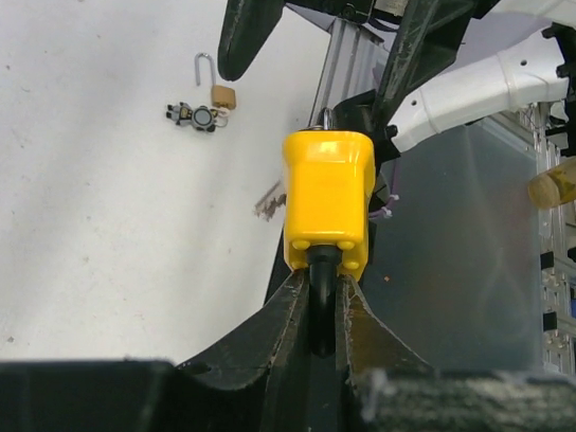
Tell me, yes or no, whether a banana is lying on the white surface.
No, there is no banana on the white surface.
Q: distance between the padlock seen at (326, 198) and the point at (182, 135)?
Just about 0.479 meters.
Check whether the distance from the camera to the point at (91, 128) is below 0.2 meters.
nope
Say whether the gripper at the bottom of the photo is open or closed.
The gripper is closed, with its fingers pinched around a black piece.
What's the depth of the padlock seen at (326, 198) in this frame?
That's 0.129 meters.
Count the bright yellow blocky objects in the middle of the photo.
There is one bright yellow blocky object.
